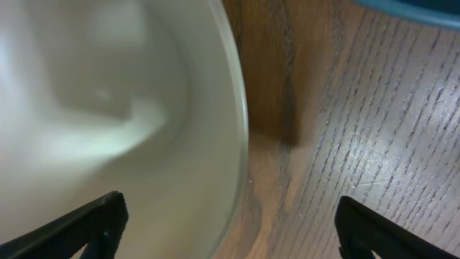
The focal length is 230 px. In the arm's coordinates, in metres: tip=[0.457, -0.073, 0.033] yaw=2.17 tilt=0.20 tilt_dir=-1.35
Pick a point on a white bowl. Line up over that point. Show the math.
White bowl: at (123, 121)
Going straight down, the gripper lands at: (242, 163)
Error right in the image ≈ -0.068 m
Error up in the image ≈ 0.022 m
Image right, in the arm's axes = (cos(yaw), sin(yaw)) = (cos(2.17), sin(2.17)) = (-0.564, 0.826)
Image up, in the arm's axes = (-sin(yaw), cos(yaw)) = (-0.826, -0.564)
Move = error right · image right + error up · image up = -0.068 · (-0.564, 0.826) + 0.022 · (-0.826, -0.564) = (0.020, -0.069) m
Target = tip + move = (0.457, -0.073) + (0.020, -0.069) = (0.477, -0.142) m
Distance to move = √(0.020² + (-0.069)²) = 0.072 m
Already lined up (within 0.02 m)? 0.072 ≥ 0.02, so no
